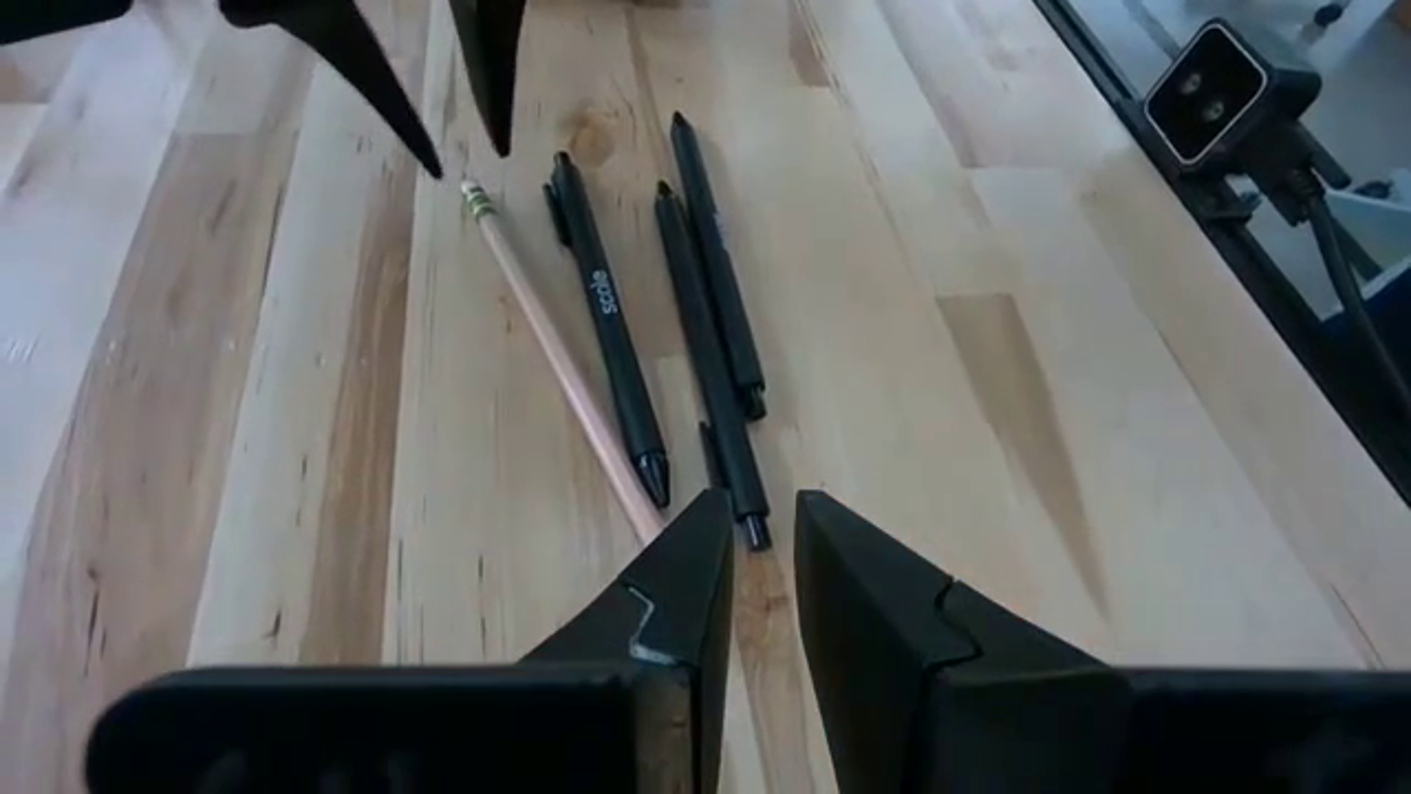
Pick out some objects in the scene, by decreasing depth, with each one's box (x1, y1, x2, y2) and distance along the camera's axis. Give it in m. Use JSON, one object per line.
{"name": "black camera", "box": [1144, 18, 1321, 174], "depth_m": 0.278}
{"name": "black pen", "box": [545, 152, 670, 507], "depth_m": 0.251}
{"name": "black pen", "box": [670, 112, 767, 421], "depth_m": 0.230}
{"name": "black pen", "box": [655, 183, 772, 551], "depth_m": 0.203}

